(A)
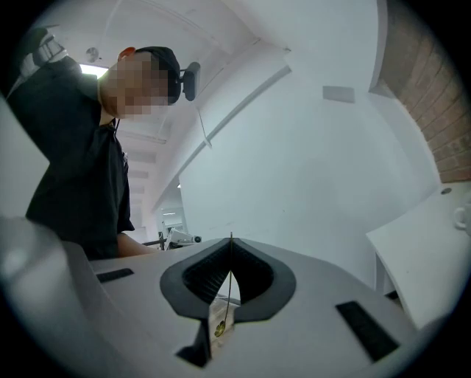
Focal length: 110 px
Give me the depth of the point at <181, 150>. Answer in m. That's 1.89 m.
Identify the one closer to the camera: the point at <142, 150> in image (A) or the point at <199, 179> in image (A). Should be the point at <199, 179> in image (A).
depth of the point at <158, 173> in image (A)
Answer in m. Maybe 2.87 m.
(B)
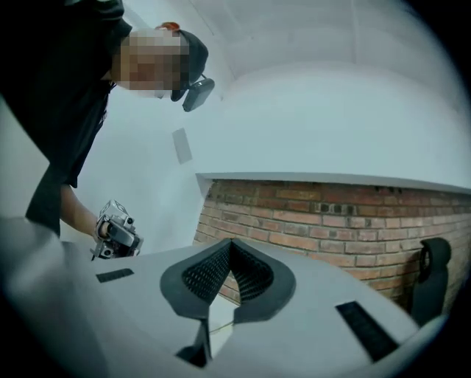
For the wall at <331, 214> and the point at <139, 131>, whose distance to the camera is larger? My answer is the point at <139, 131>.
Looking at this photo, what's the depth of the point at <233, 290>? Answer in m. It's roughly 0.46 m from the lens.
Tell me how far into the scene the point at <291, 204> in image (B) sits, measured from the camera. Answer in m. The camera is 0.53 m from the point at <291, 204> in image (B).
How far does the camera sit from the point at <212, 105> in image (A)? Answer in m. The camera is 1.37 m from the point at <212, 105> in image (A).
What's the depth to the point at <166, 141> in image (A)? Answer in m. The depth is 2.58 m.
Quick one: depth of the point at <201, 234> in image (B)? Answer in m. It's roughly 0.69 m from the lens.
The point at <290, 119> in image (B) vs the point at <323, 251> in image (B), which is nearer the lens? Looks like the point at <323, 251> in image (B).
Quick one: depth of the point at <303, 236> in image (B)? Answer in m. Somewhere near 0.45 m.
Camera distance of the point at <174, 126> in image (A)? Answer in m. Somewhere near 2.26 m.
